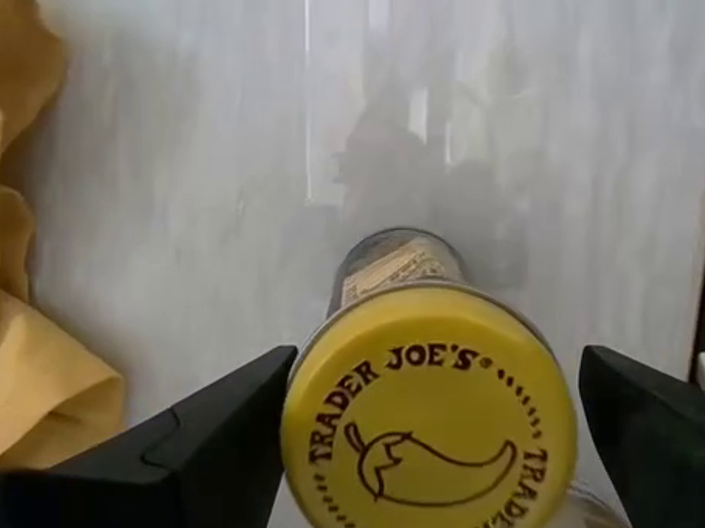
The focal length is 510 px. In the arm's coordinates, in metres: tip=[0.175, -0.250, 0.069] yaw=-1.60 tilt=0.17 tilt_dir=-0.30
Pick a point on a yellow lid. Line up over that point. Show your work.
Yellow lid: pixel (429, 420)
Spot straight below the gripper: (445, 372)
Error right in the picture ~ -0.007 m
Error up in the picture ~ 0.004 m
Picture right, in the arm's axes = (cos(yaw), sin(yaw)) = (cos(-1.60), sin(-1.60)) = (-0.029, -1.000)
Picture up, in the arm's axes = (-sin(yaw), cos(yaw)) = (1.000, -0.029)
Move = error right * picture right + error up * picture up = -0.007 * (-0.029, -1.000) + 0.004 * (1.000, -0.029) = (0.004, 0.007) m
Target = tip + move = (0.175, -0.250) + (0.004, 0.007) = (0.179, -0.243) m
Distance to move = sqrt(0.004**2 + 0.007**2) = 0.008 m
Lined up before the move (within 0.02 m)? 0.008 < 0.02, so yes
